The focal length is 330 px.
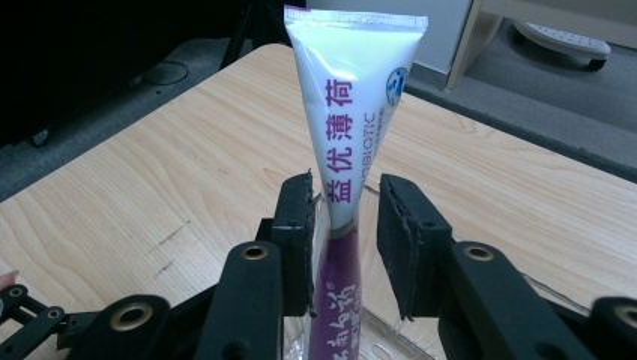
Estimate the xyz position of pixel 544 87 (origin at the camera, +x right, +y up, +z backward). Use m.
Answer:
(0.932, 0.379, -1.331)

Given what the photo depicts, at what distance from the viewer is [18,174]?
1115 millimetres

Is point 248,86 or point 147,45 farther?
point 147,45

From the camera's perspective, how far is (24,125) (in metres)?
1.124

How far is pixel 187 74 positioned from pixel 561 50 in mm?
1625

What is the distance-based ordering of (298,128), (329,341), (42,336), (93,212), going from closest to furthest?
(329,341) < (42,336) < (93,212) < (298,128)

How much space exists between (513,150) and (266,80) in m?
0.279

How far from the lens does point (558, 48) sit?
1.377 m

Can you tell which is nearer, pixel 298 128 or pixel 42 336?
pixel 42 336

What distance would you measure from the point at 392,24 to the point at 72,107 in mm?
1483

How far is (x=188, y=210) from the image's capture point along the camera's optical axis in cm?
27.4

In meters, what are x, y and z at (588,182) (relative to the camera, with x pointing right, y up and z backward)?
(0.239, -0.002, -0.286)

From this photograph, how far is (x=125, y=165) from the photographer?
0.309 m

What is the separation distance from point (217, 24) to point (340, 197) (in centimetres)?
163.3

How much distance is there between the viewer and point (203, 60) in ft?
5.020

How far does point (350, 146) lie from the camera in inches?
3.27

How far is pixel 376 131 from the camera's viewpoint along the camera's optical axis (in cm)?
8.4

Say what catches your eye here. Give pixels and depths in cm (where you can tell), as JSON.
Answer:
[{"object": "clear ribbed plastic container", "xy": [376, 339]}, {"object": "toothpaste tube", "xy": [353, 126], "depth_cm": 8.2}]
